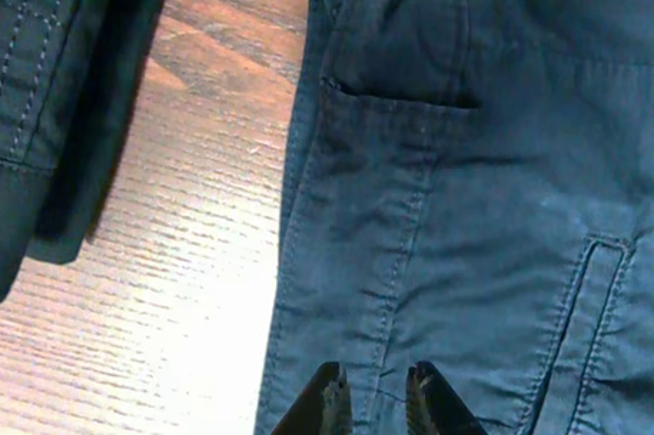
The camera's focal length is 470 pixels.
Q1. Tell me whether the shorts at (561, 178) is left or right of the end effector.
A1. right

Q2. Tell me the along-axis distance from the gripper's tips to the shorts at (561, 178). Answer in m. Just the number.
A2. 0.083

